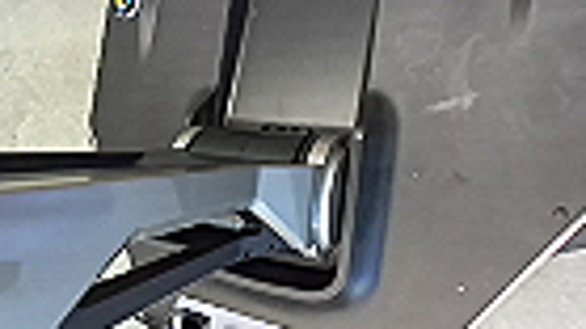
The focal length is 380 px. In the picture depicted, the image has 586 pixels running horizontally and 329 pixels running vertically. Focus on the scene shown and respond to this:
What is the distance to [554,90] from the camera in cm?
35.1

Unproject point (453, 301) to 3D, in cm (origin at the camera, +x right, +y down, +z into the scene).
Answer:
(14.8, 12.8, 36.0)

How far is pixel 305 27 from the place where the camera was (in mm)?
493

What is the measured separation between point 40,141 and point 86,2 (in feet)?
1.358

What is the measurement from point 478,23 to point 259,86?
259 millimetres

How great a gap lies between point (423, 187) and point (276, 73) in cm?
23.8

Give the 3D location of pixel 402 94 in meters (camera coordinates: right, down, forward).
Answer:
(0.110, -0.070, 0.393)

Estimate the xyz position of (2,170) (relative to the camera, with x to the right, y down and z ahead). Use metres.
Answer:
(-0.133, 0.003, 0.167)

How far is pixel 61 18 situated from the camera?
984mm

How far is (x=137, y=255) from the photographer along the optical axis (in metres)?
0.507

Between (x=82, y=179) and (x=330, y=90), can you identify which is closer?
(x=82, y=179)

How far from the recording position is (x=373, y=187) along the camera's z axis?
1.265 ft

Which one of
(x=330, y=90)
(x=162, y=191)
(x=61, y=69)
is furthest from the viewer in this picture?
(x=61, y=69)

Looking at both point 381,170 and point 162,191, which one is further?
point 381,170

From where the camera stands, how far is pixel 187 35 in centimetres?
51.3

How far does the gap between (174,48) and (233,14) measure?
0.095 metres

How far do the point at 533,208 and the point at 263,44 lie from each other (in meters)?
0.360

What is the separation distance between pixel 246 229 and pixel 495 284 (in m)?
0.233

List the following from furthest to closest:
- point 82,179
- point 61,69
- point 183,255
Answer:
point 61,69, point 183,255, point 82,179

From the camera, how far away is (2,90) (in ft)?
3.622

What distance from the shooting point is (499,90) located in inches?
14.42

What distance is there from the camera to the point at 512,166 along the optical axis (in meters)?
0.356

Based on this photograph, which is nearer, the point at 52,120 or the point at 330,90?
the point at 330,90
